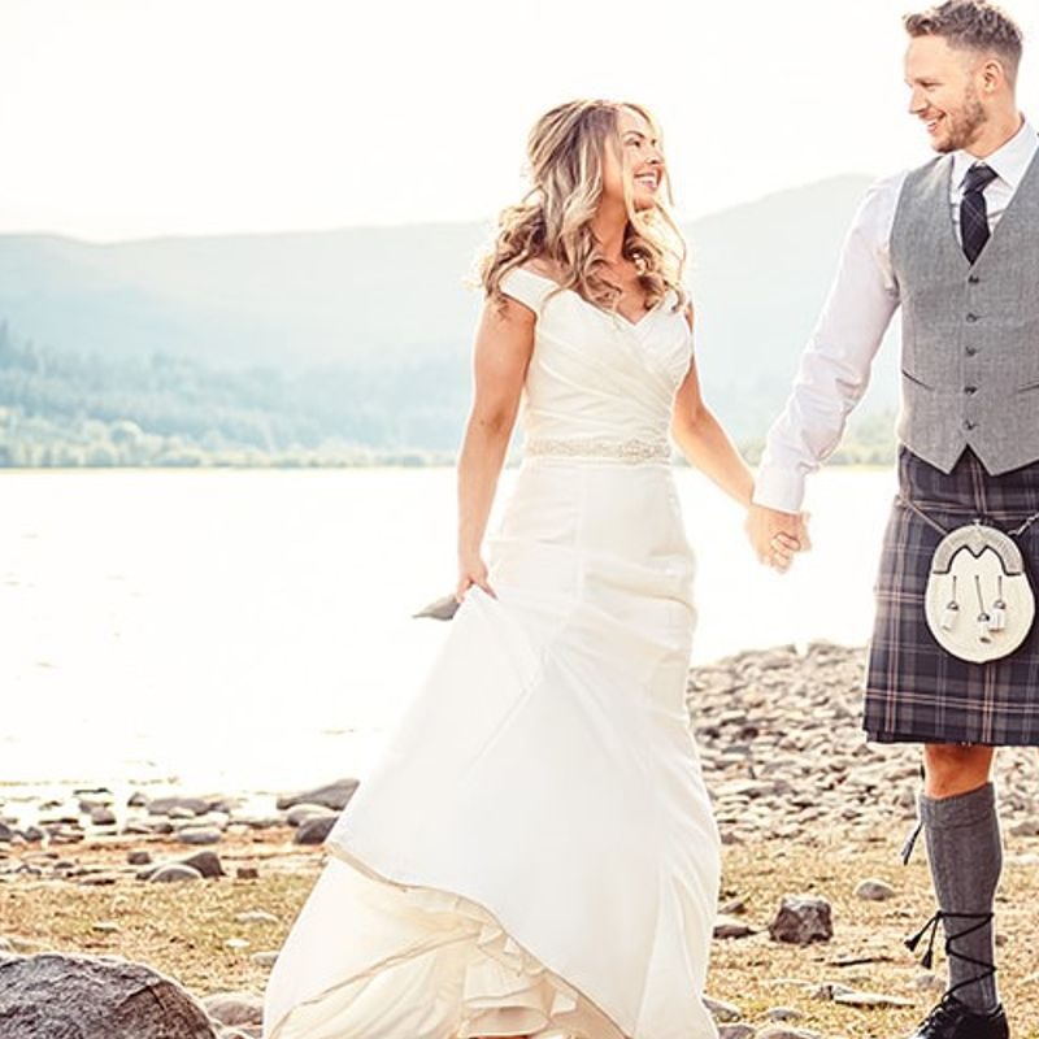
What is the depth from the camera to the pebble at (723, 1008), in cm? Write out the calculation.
Edge pixels: (704, 1001), (742, 1016)
Physical size across the line of sight ≈ 9.7 cm
Apparent size = √((742 - 704)² + (1016 - 1001)²) = 41 px
Focal length ≈ 2530 px
Depth = focal length · physical size / apparent size = 2530 · 9.7 / 41 = 598.6 cm
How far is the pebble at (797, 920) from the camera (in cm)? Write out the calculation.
Edge pixels: (768, 926), (833, 926)
Physical size across the line of sight ≈ 18.2 cm
Apparent size = 833 - 768 = 65 px
Depth = focal length · physical size / apparent size = 2530 · 18.2 / 65 = 708.4 cm
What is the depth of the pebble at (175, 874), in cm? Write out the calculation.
Edge pixels: (148, 878), (201, 873)
Physical size across the line of sight ≈ 18.8 cm
Apparent size = √((201 - 148)² + (878 - 873)²) = 53 px
Depth = focal length · physical size / apparent size = 2530 · 18.8 / 53 = 897.4 cm
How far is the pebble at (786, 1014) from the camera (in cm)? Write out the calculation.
Edge pixels: (765, 1013), (801, 1013)
Physical size across the line of sight ≈ 8.6 cm
Apparent size = 801 - 765 = 36 px
Depth = focal length · physical size / apparent size = 2530 · 8.6 / 36 = 604.4 cm
